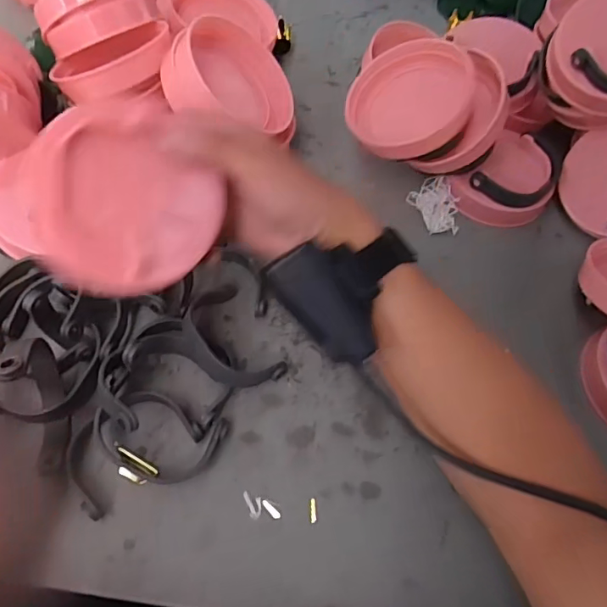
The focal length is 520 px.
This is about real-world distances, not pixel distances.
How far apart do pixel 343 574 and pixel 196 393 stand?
140mm

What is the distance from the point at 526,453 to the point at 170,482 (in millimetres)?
204

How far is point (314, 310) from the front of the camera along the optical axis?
0.28 meters

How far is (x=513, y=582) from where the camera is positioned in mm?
290

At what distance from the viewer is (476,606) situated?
0.29 m

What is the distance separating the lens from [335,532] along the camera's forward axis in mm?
311

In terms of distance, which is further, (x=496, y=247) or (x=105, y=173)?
(x=496, y=247)

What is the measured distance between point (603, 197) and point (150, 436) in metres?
0.38

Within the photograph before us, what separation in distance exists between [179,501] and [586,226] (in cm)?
36.5

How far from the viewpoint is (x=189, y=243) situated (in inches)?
10.70

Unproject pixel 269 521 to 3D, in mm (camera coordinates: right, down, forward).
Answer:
(-20, 130, 310)

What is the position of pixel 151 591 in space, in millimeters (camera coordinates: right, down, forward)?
(-84, 159, 289)

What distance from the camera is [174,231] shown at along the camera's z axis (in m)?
0.27

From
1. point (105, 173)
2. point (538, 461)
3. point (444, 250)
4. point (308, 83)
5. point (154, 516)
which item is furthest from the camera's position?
point (308, 83)

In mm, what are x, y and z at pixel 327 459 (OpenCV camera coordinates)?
(15, 99, 330)

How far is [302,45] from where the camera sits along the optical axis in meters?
0.51

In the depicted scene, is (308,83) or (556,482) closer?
(556,482)

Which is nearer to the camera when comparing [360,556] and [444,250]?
[360,556]

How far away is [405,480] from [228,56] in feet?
1.10

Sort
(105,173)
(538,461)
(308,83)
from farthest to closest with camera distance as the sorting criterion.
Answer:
(308,83) > (538,461) > (105,173)

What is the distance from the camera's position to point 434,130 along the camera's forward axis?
37.9cm

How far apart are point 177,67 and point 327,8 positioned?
26.2 centimetres

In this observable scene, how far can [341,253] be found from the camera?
279 millimetres
